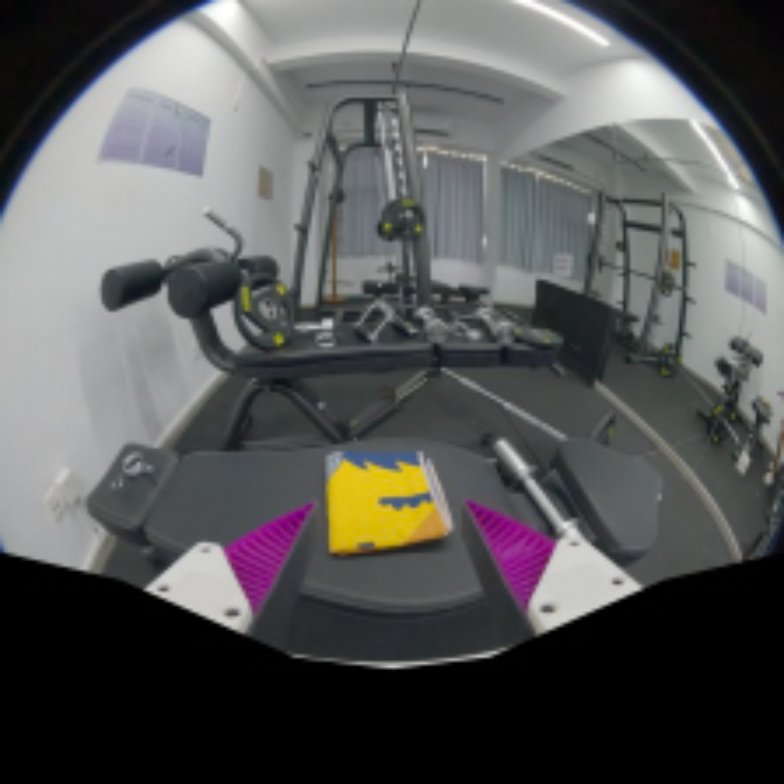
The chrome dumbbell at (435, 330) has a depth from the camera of 98.9 cm.
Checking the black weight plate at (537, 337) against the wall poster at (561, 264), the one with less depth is the black weight plate.
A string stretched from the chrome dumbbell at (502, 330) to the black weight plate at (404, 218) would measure 138.9 cm.
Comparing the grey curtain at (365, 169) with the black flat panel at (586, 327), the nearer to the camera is the black flat panel.
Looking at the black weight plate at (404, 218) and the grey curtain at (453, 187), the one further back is the grey curtain.
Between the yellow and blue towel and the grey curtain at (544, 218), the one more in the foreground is the yellow and blue towel.
